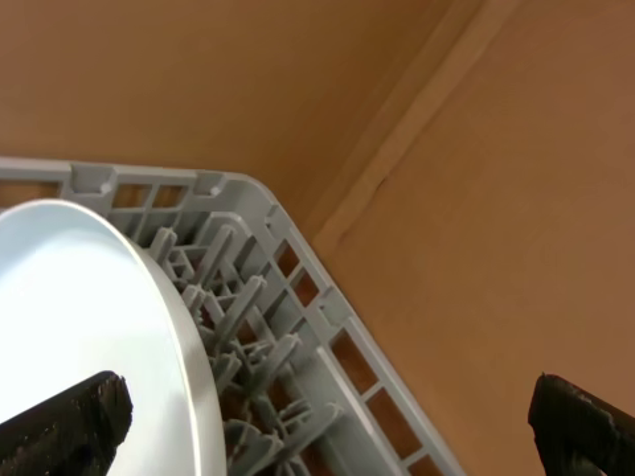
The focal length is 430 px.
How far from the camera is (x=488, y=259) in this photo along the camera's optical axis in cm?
38.6

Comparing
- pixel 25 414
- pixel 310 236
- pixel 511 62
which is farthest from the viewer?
pixel 310 236

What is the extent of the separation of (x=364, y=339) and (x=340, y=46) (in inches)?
9.27

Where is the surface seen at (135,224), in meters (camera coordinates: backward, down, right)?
(-0.344, -0.011, -0.144)

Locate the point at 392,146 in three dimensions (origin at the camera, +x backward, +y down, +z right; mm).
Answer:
(-457, -98, 80)

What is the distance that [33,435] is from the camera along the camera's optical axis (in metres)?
0.067

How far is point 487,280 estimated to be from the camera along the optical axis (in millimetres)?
386

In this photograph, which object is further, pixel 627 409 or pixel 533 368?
pixel 533 368

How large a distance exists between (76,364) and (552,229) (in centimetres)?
34.5

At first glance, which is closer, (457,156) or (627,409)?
(627,409)

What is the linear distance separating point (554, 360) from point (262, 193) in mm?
285

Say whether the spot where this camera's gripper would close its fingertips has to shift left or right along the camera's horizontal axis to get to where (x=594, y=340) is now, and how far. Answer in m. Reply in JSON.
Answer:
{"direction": "right", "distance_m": 0.213}

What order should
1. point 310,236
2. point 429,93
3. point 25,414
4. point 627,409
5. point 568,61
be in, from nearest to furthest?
point 25,414
point 627,409
point 568,61
point 429,93
point 310,236

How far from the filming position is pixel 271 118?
371mm

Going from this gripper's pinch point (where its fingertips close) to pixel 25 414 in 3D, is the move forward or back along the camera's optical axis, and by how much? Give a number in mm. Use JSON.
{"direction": "back", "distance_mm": 23}

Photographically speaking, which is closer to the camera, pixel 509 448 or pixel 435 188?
pixel 509 448

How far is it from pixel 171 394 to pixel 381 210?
362mm

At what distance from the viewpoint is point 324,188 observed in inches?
19.24

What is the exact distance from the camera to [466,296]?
400 mm

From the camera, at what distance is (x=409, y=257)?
0.444m

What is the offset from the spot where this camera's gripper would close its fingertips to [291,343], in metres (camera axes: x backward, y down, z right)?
(-0.232, 0.045, -0.021)

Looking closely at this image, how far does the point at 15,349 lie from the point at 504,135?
0.379m

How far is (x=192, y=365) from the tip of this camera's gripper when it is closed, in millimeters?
42

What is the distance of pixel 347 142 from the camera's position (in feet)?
1.468

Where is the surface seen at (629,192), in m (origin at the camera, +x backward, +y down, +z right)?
(-0.312, -0.034, 0.233)

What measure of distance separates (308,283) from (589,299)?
8.81 inches

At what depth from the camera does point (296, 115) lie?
1.257 feet
